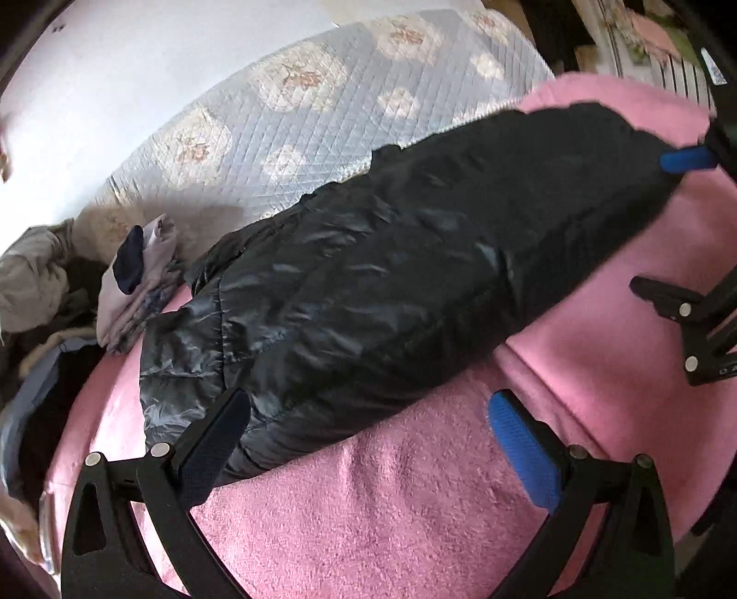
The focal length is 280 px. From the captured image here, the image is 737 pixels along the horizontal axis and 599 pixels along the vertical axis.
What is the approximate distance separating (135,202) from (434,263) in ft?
2.470

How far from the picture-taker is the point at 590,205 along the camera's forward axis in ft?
0.403

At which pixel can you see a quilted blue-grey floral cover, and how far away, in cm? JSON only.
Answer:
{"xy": [323, 106], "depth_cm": 50.9}

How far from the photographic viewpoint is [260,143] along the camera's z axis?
519 millimetres

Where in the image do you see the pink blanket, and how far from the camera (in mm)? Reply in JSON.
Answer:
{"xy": [392, 507], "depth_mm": 111}

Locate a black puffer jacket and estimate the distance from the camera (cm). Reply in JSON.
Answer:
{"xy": [378, 277], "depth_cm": 14.7}

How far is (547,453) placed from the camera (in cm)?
6.0

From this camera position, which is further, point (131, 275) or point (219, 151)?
point (219, 151)

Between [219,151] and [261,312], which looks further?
[219,151]

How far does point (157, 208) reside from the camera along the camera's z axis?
52.3 centimetres

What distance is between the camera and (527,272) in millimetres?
123

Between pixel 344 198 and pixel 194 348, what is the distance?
15.9cm

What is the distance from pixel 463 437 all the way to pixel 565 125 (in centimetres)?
28.3

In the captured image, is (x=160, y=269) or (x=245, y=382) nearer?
(x=245, y=382)

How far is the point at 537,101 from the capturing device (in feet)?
1.334

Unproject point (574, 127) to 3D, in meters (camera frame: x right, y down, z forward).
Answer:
(0.199, -0.172, 0.174)

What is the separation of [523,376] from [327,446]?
123 mm

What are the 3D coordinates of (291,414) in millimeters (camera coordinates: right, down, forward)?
(-36, 51, 125)

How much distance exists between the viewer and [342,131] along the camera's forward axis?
0.531 metres

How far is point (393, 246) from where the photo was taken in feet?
0.515
